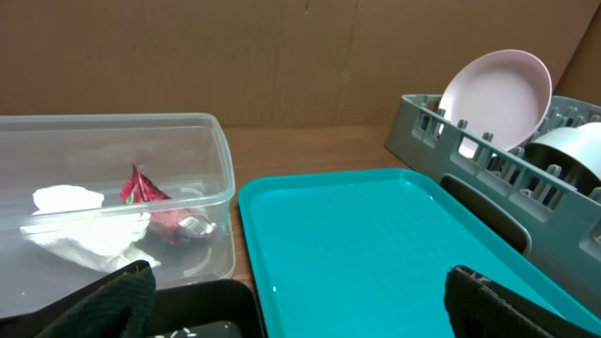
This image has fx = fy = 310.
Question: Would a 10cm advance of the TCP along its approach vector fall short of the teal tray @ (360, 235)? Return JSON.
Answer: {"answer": true}

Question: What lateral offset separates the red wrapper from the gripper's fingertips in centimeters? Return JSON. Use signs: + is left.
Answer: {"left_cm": 18}

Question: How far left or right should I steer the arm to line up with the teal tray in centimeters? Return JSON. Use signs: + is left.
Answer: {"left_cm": -7}

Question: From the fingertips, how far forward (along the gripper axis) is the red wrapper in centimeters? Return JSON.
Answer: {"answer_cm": 23}

